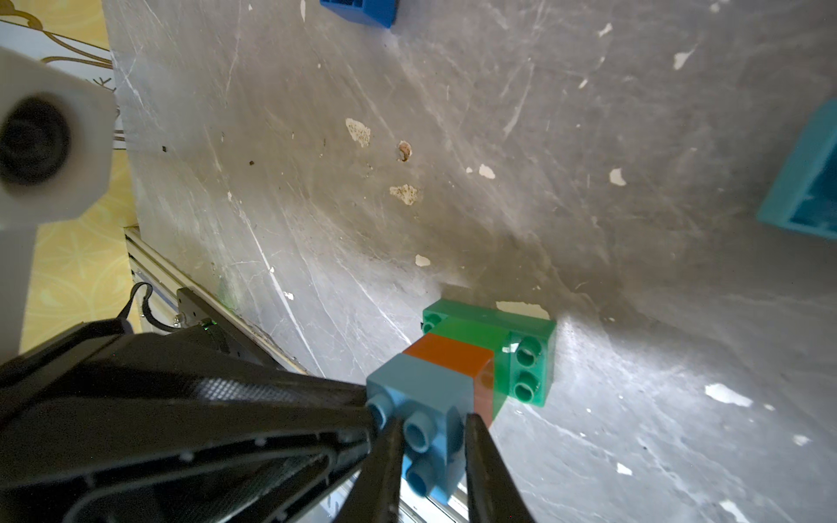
### Check whether the end effector's approach axis comes within 3 cm of the blue brick at (416,391).
(A) No (B) Yes
B

